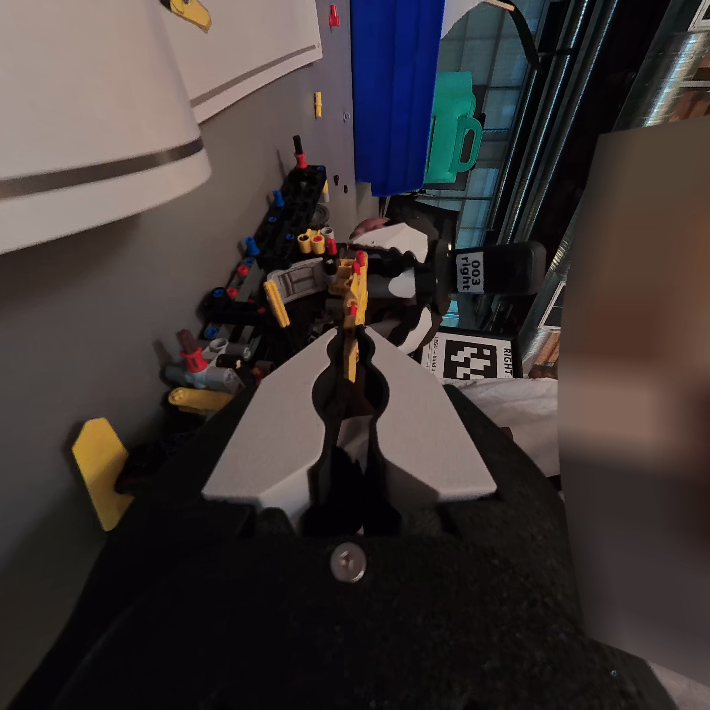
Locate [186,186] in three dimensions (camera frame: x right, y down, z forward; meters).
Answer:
(-0.034, -0.034, 0.061)

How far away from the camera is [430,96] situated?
0.360 m

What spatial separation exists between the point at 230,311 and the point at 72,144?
0.087 meters

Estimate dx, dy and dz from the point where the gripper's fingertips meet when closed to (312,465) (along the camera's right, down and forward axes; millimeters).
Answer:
(-10, 40, -83)

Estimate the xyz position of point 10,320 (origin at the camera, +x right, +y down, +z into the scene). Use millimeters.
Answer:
(-81, -8, 70)

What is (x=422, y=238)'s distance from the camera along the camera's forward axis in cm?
25.0

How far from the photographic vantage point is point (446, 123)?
1096 millimetres

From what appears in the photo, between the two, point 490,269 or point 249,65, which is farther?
point 490,269

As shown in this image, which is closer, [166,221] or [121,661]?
[121,661]

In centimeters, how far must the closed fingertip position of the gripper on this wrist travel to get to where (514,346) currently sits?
89.8

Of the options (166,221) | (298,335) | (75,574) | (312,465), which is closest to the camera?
(312,465)

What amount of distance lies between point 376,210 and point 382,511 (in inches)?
29.30

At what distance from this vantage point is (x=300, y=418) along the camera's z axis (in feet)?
0.270

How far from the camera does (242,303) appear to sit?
0.129m

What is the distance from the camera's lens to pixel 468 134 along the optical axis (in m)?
1.190

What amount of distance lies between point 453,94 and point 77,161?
1430mm

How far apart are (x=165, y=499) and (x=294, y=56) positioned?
271mm

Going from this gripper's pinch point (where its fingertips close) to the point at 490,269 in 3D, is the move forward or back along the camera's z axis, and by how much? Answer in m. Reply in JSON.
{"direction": "forward", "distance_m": 0.126}

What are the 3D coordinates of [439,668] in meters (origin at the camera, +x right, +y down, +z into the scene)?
(0.011, 0.041, 0.039)

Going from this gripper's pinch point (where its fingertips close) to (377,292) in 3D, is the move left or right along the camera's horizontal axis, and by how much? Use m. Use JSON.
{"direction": "right", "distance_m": 0.021}

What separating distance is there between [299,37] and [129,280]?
0.731 feet

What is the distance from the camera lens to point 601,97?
380.1 centimetres

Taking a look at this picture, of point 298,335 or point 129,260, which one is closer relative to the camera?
point 129,260

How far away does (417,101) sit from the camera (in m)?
0.367

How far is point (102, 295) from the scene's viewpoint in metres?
0.091

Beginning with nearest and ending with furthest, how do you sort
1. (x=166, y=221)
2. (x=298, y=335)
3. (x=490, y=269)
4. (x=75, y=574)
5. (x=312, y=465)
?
(x=312, y=465) → (x=75, y=574) → (x=166, y=221) → (x=298, y=335) → (x=490, y=269)

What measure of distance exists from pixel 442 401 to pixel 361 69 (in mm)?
455
